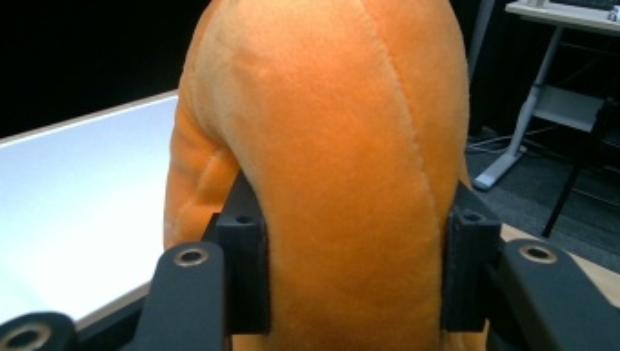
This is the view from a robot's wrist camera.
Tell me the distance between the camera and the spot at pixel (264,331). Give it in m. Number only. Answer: 0.078
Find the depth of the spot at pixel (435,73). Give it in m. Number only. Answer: 0.072
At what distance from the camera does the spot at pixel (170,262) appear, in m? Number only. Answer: 0.067
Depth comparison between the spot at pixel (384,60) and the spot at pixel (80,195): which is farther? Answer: spot at pixel (80,195)
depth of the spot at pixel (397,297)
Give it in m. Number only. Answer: 0.073
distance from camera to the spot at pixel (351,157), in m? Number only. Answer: 0.068
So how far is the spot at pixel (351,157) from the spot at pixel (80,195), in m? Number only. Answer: 0.317
